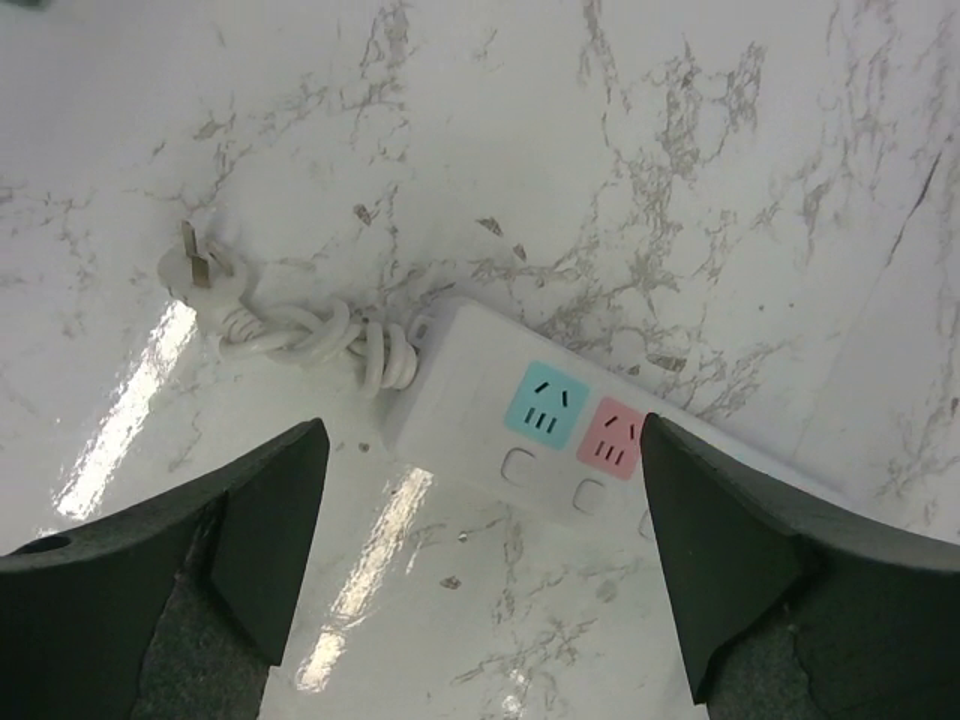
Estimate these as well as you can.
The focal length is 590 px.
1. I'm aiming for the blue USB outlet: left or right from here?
Right
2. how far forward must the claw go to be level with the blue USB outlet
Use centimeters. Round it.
8 centimetres
